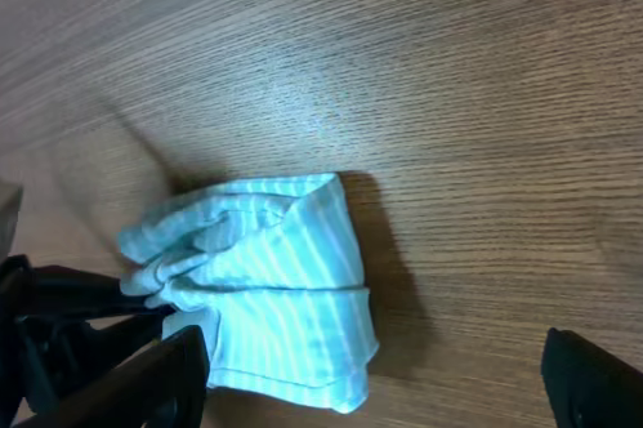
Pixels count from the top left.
| the garment near (244, 246) lateral offset from jaws | 2.7 in to the left |
| approach-axis distance from fingertips to the garment near (244, 246) | 4.0 in |
